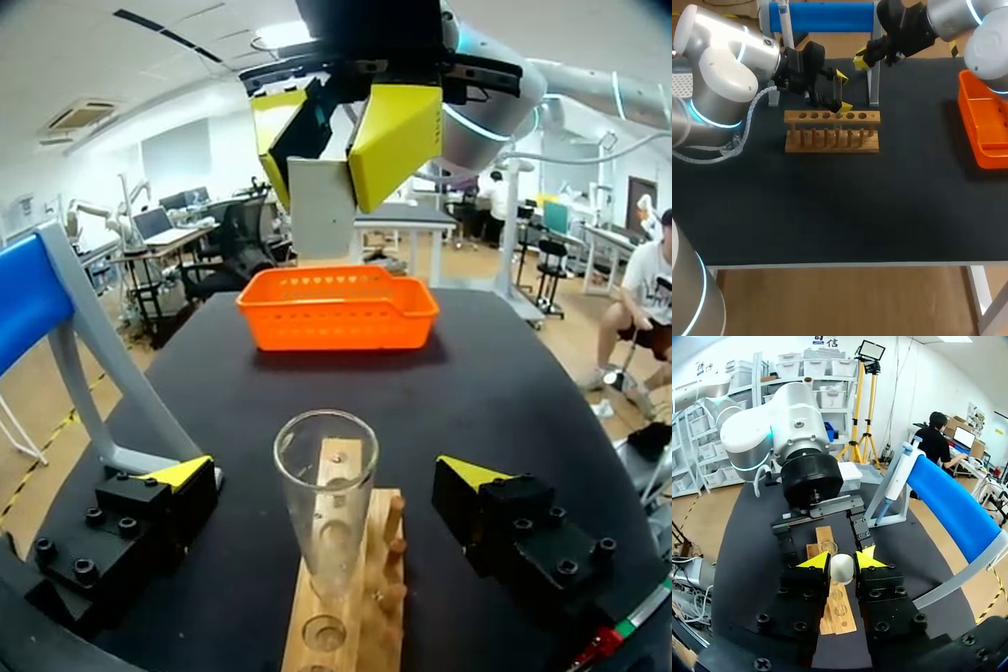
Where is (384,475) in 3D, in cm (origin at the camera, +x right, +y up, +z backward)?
(4.8, -13.4, -26.8)

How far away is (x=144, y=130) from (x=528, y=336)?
5.99 metres

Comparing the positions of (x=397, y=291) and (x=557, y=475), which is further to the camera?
(x=397, y=291)

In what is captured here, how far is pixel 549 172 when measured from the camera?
13.232 feet

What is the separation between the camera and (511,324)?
1.691 feet

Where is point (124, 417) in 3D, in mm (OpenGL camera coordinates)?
(-297, -111, -337)

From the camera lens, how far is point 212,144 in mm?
4360

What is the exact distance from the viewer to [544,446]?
270 millimetres

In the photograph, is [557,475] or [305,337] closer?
[557,475]

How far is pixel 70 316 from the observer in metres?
0.15

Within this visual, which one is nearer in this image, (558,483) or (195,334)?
(558,483)

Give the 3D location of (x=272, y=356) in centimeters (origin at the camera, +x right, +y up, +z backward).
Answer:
(-9.7, -3.2, -45.2)

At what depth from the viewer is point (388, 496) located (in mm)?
232

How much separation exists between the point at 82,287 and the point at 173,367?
12.20 inches

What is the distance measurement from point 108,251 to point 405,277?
3120 mm

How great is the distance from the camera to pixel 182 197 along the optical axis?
4.74 m

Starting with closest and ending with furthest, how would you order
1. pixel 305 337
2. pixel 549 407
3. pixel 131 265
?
1. pixel 549 407
2. pixel 305 337
3. pixel 131 265

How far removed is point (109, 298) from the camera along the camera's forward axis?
10.233 feet

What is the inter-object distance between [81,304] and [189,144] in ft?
19.94

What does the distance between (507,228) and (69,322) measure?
8.367ft

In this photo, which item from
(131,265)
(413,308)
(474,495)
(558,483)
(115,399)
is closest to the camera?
(474,495)

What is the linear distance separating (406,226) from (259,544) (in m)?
1.66

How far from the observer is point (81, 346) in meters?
2.13
